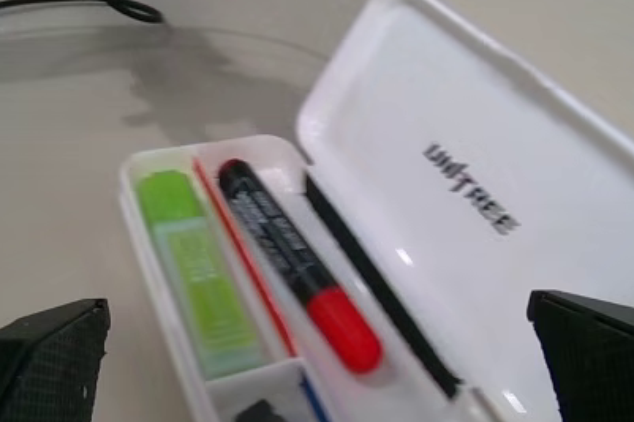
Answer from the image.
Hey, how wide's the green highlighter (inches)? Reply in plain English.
0.9 in

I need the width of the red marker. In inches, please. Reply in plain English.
Around 0.6 in across.

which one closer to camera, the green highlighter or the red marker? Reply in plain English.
It looks like the green highlighter is nearer.

